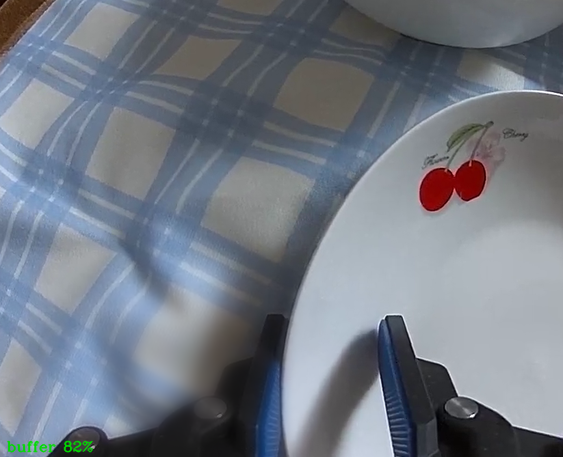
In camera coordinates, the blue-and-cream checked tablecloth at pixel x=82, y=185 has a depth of 0.15 metres.
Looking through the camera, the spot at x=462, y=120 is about 0.11 metres away.
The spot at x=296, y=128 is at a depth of 0.14 metres.
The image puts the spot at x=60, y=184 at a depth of 0.15 metres.
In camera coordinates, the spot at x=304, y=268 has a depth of 0.13 metres.
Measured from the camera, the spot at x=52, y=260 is 0.14 metres away.
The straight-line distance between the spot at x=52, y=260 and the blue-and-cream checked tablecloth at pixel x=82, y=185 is 0.03 metres.
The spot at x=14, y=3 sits 0.28 metres from the camera.
